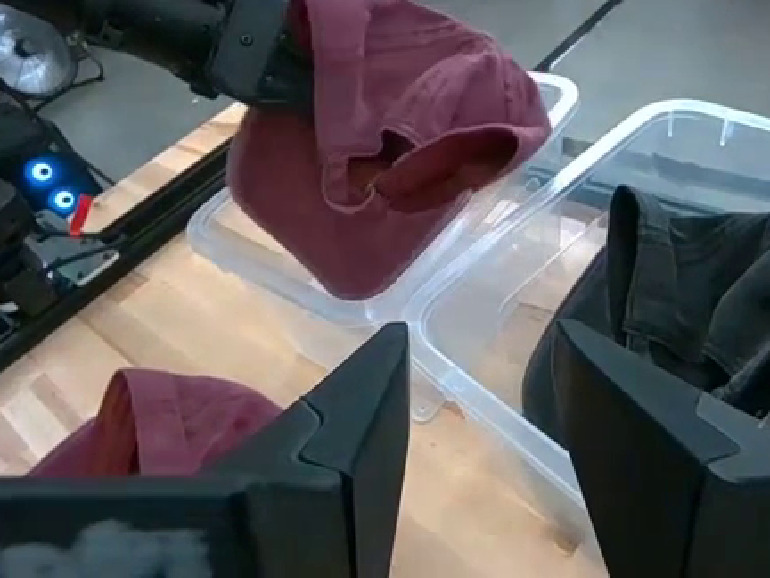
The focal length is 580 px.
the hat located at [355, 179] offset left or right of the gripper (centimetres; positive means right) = -5.2
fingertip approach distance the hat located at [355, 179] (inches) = 7.5
